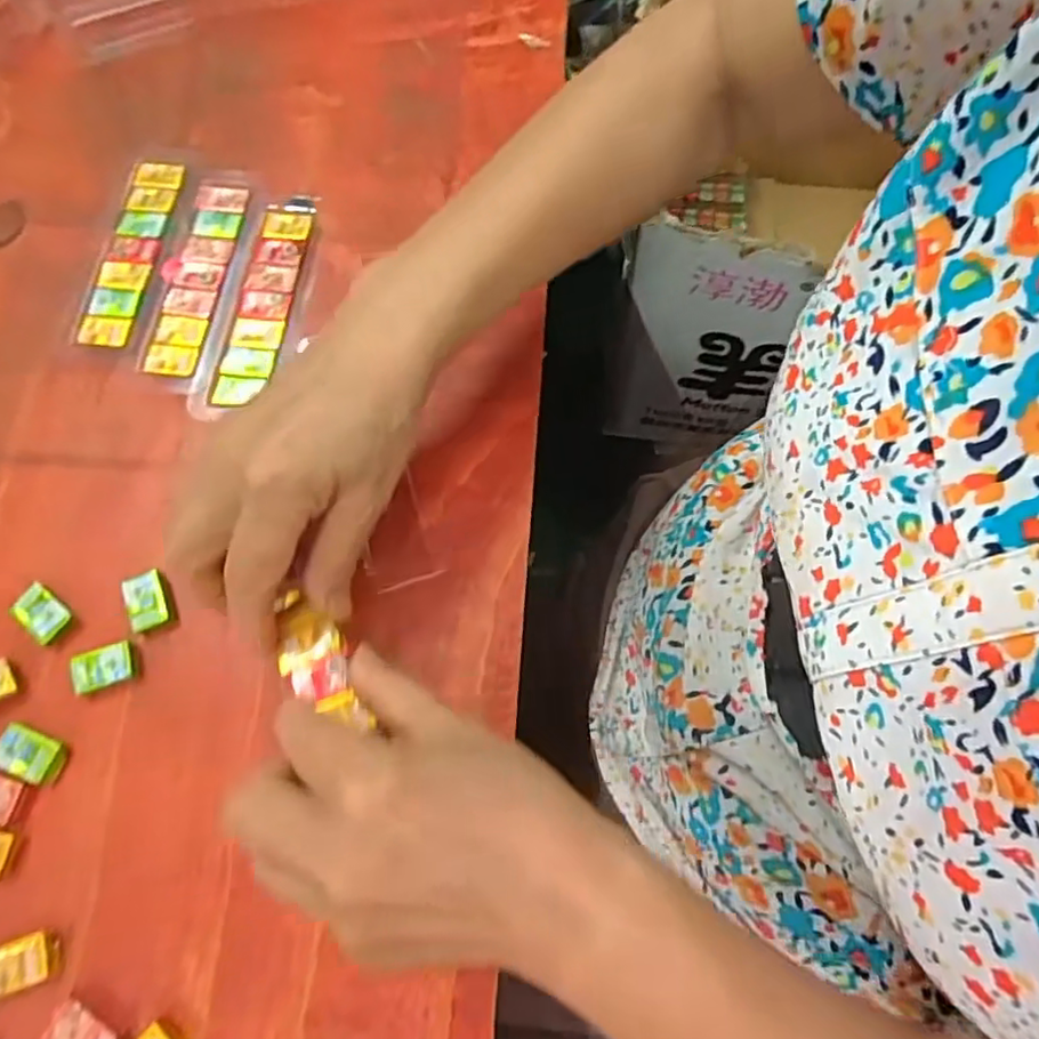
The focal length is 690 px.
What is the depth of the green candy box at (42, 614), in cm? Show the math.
Endpoints: (22, 592), (64, 634)
True span ≈ 2.7 cm
Span in pixels = √((64 − 22)² + (634 − 592)²) = 59 px
Distance = focal length × true span / span in pixels = 690 × 2.7 / 59 = 31.6 cm
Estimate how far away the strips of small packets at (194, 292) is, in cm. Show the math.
Endpoints: (229, 180), (163, 378)
True span ≈ 11.0 cm
Span in pixels = √((229 − 163)² + (378 − 180)²) = 209 px
Distance = focal length × true span / span in pixels = 690 × 11.0 / 209 = 36.3 cm
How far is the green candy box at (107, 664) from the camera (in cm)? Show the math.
Endpoints: (70, 678), (136, 657)
True span ≈ 3.1 cm
Span in pixels = √((136 − 70)² + (678 − 657)²) = 69 px
Distance = focal length × true span / span in pixels = 690 × 3.1 / 69 = 31.0 cm
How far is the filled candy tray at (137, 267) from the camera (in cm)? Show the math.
Endpoints: (163, 161), (97, 348)
True span ≈ 10.7 cm
Span in pixels = √((163 − 97)² + (348 − 161)²) = 198 px
Distance = focal length × true span / span in pixels = 690 × 10.7 / 198 = 37.3 cm
